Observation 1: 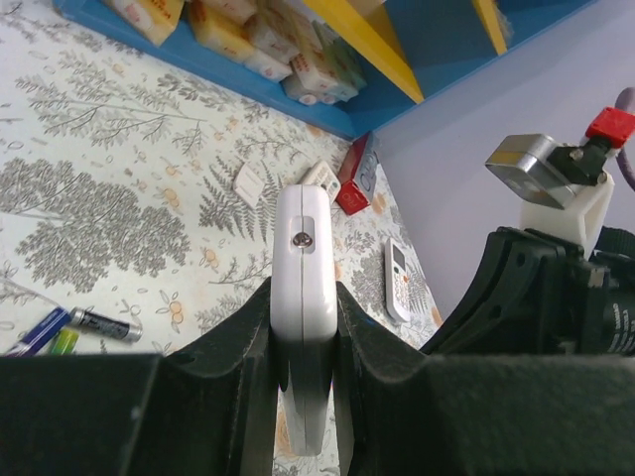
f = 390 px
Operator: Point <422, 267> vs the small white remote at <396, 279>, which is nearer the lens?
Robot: small white remote at <396, 279>
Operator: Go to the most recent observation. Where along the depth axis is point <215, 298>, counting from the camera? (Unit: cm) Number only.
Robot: 31.8
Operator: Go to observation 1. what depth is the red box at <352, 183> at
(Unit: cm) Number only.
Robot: 53.9
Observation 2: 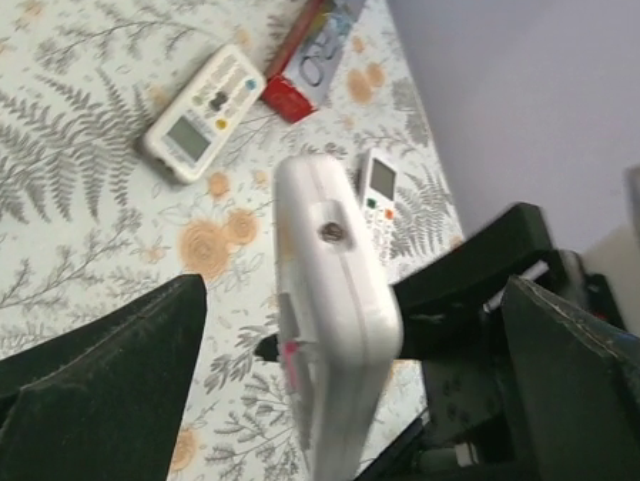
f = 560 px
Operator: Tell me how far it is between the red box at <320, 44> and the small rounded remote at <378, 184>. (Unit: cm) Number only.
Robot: 14.9
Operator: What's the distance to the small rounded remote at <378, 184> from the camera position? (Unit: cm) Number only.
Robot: 56.9
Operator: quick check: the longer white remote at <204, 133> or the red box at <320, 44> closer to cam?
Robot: longer white remote
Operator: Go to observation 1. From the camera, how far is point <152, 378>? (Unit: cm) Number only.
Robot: 3.3
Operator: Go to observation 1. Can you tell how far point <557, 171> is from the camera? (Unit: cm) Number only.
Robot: 20.3
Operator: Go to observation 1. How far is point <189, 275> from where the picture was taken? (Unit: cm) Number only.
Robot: 30.5
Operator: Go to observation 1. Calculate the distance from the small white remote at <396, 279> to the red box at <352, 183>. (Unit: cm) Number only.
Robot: 15.9
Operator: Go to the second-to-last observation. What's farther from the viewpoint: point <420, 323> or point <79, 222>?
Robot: point <420, 323>
